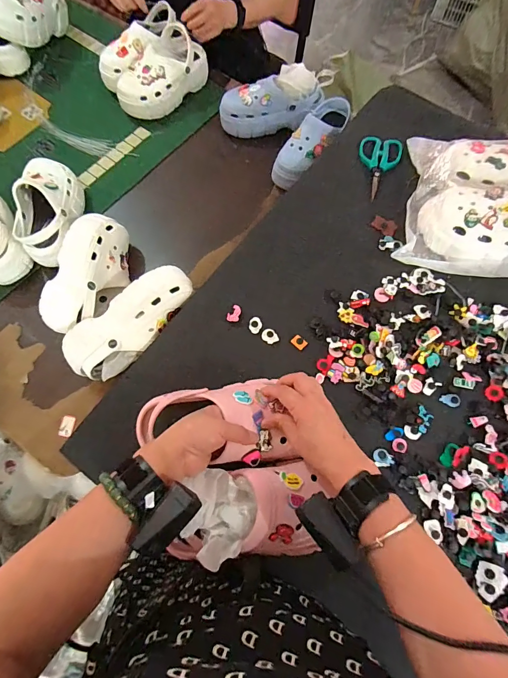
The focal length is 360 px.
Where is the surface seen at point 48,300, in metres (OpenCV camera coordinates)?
(-0.367, -0.068, 0.643)

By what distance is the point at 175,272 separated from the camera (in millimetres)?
649

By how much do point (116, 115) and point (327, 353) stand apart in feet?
2.620

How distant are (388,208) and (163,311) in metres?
0.460

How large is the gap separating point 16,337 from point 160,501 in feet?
1.780

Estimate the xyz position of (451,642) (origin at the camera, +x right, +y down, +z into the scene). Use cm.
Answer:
(15.9, 24.4, 29.0)

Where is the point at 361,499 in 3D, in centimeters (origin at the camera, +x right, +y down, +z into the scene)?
(10.9, 16.4, 36.7)

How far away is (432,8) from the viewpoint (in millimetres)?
1867

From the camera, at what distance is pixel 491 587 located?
46.5 cm

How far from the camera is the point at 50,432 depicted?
0.654 meters

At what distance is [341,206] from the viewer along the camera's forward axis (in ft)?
2.249

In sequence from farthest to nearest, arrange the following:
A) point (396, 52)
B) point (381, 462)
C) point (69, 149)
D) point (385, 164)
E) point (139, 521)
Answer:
point (396, 52) → point (69, 149) → point (385, 164) → point (381, 462) → point (139, 521)

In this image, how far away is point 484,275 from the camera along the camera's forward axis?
0.607 metres

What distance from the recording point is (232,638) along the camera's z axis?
0.930 ft

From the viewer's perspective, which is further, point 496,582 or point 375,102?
point 375,102

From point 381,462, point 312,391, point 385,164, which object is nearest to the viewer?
point 312,391

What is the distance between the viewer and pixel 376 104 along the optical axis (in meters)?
0.765

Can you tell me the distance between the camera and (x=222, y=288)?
62.7 cm

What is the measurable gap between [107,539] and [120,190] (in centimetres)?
75.5

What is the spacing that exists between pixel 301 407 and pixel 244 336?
8.42 inches

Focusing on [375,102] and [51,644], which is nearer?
[51,644]

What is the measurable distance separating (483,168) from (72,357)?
2.543 feet
